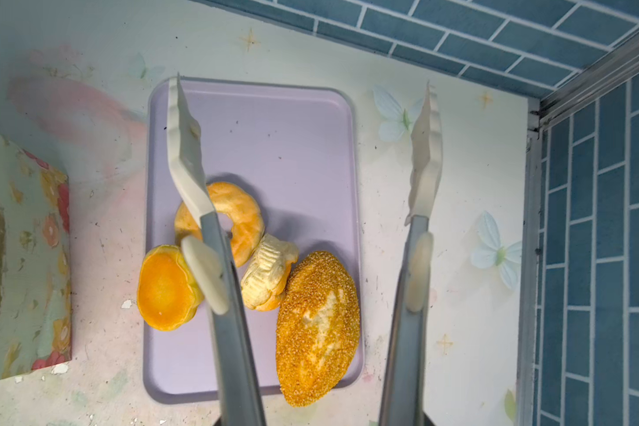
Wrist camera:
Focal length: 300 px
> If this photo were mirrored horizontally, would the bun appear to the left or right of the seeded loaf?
right
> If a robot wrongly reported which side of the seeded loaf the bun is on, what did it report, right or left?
right
